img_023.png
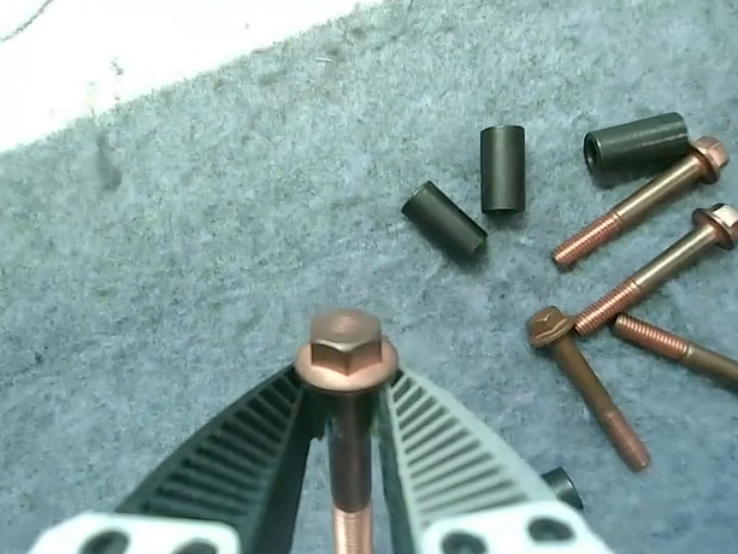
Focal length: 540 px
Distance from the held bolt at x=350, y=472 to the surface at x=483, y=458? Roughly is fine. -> 4 cm
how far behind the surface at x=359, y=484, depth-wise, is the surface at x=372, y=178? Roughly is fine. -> 12 cm
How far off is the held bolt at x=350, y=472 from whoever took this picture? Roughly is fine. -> 12 cm
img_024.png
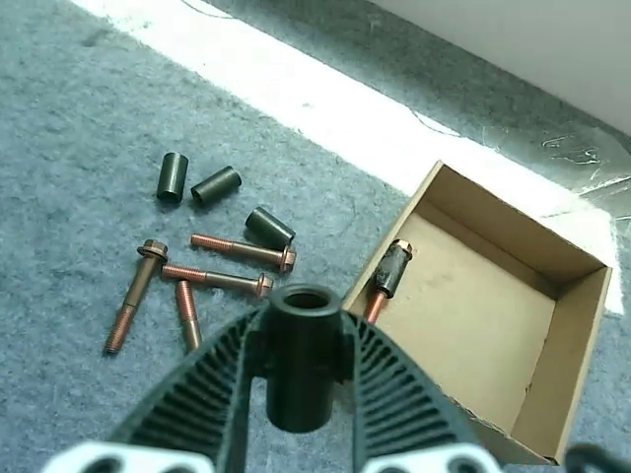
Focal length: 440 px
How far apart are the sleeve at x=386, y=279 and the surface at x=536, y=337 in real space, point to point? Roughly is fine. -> 13 cm
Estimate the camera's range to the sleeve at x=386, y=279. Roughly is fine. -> 31 cm
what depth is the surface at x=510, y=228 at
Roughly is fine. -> 35 cm
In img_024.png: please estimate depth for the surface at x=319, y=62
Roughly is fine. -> 42 cm
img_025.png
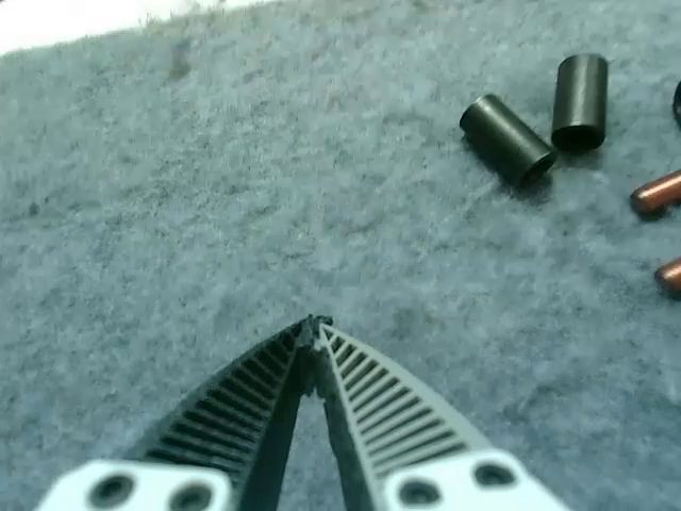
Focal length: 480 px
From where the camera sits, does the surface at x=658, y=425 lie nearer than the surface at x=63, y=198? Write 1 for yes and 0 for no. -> 1
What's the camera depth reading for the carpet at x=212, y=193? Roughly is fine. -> 20 cm
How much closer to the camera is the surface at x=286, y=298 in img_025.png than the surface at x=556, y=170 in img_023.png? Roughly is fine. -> 5 cm
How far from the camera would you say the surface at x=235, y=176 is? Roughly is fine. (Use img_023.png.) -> 25 cm
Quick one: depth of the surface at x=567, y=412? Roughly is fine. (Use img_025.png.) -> 15 cm
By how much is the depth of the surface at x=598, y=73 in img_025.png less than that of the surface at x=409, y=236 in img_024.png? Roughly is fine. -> 18 cm
